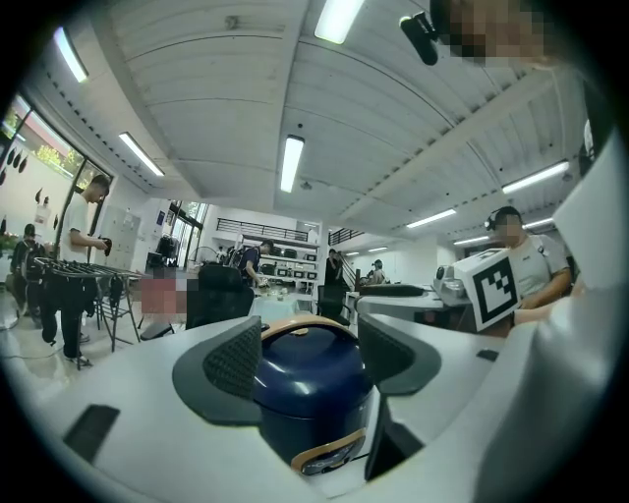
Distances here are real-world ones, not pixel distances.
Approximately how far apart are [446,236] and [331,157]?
4.434m

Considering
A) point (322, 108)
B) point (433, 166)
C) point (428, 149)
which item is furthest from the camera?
point (433, 166)

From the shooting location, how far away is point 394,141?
4.975ft

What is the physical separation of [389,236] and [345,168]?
3.013 metres

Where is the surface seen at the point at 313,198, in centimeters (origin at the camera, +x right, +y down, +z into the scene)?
(-0.3, -107.6, 326.9)

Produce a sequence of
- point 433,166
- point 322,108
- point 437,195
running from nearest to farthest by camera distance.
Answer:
point 322,108, point 433,166, point 437,195

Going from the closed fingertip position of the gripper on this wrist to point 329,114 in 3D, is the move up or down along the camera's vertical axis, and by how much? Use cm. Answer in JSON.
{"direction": "up", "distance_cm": 151.0}

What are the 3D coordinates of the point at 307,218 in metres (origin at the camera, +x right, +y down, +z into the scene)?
(-0.157, -0.724, 3.815)

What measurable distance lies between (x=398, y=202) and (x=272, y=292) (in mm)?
3124

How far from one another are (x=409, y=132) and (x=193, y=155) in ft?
10.511

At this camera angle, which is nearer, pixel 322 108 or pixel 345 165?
pixel 322 108

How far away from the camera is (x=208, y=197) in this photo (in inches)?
122.88

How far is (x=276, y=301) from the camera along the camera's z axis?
226.8 centimetres

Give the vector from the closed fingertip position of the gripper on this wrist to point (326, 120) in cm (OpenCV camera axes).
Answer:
(14.8, -149.8, 128.3)

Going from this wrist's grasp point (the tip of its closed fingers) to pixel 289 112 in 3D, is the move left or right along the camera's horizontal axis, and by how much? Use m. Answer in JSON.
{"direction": "left", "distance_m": 0.272}

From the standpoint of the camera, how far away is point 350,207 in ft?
11.275

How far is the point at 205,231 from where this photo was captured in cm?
516.6

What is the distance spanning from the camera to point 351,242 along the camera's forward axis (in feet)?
16.885

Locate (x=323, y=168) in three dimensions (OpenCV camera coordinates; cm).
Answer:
(17.4, -127.1, 225.2)

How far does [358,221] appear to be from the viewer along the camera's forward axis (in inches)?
161.32

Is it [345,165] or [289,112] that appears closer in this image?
[289,112]

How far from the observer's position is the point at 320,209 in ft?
12.373

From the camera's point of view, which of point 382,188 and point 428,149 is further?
point 382,188

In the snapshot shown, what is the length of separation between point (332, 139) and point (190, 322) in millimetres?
2386

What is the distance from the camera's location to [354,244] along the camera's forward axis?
5048mm

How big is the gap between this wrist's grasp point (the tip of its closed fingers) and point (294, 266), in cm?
323.8

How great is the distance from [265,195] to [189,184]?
5.519 feet
